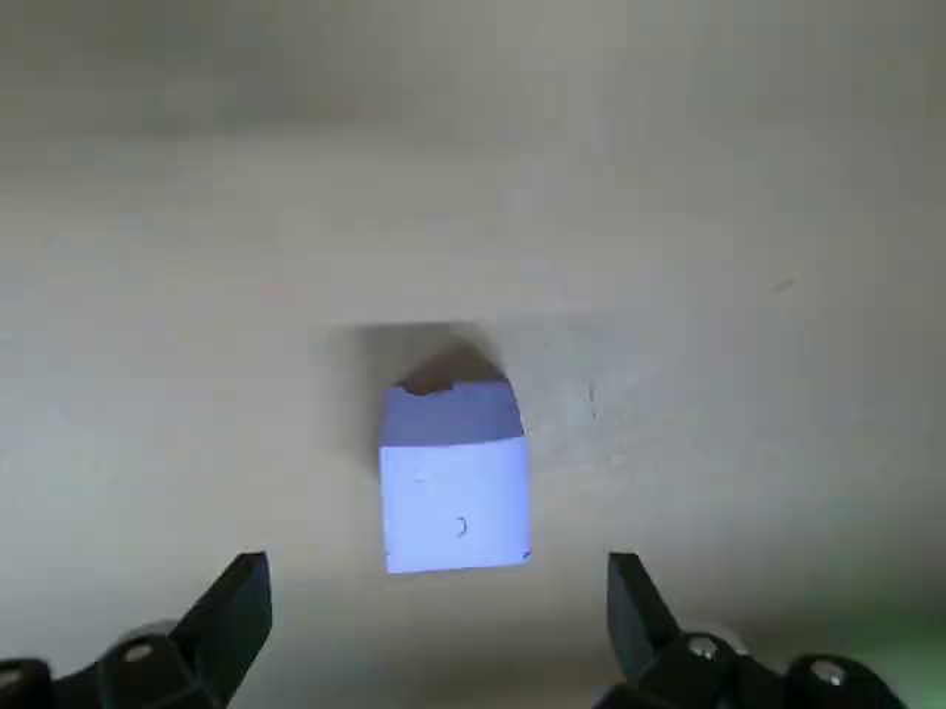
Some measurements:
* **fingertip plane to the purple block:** 6.3 centimeters.
